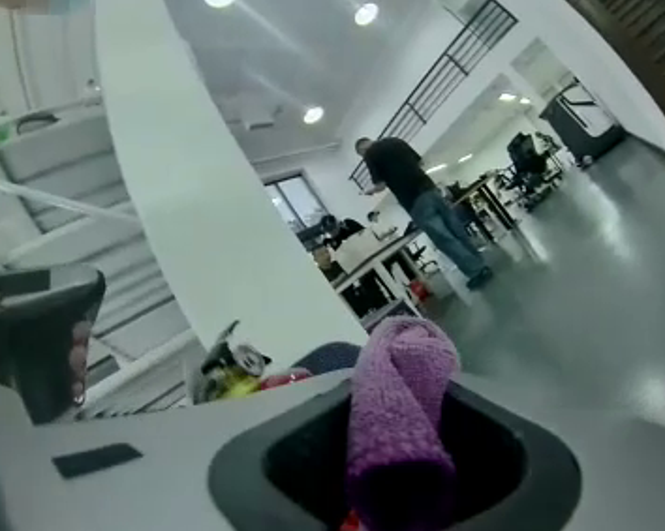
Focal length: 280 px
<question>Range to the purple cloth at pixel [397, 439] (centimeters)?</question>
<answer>6.8 cm</answer>
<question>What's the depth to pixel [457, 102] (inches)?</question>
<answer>175.3 in</answer>
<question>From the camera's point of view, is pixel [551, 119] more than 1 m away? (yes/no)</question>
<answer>yes</answer>
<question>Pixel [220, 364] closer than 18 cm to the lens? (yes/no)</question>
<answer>no</answer>
